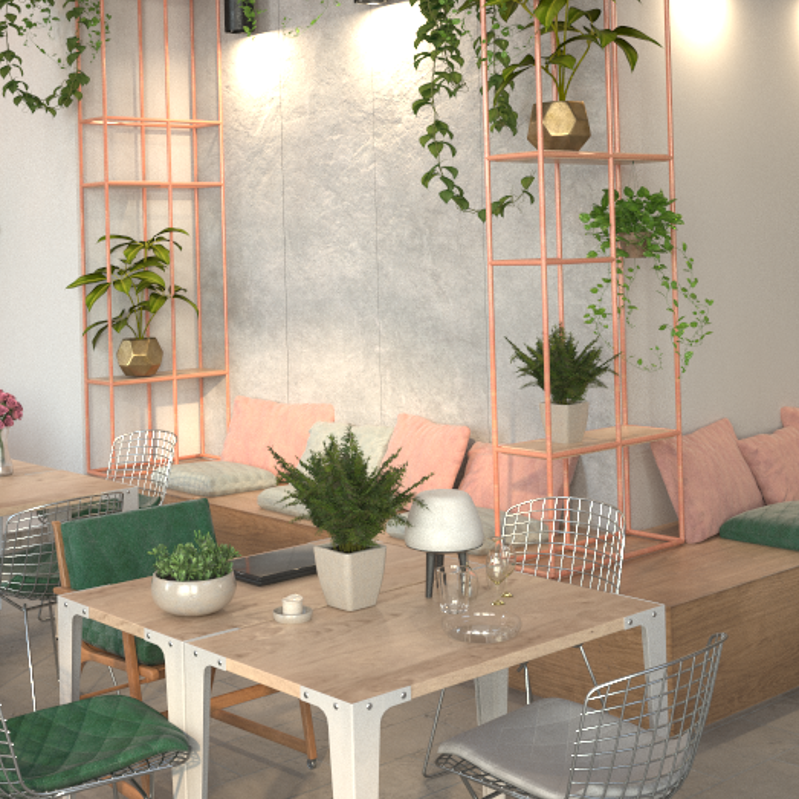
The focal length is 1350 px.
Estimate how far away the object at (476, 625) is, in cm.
365.9
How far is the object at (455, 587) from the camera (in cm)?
389.7
